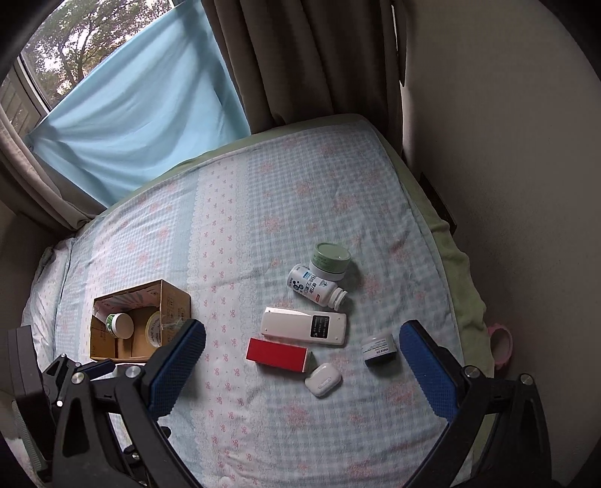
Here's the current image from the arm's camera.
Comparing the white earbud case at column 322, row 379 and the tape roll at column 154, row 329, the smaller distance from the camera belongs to the white earbud case.
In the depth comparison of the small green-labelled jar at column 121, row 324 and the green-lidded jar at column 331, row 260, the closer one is the green-lidded jar.
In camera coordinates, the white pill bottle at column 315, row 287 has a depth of 39.1 cm.
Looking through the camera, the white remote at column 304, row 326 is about 39.3 cm away.
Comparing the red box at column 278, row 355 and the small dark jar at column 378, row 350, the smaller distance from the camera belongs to the small dark jar.
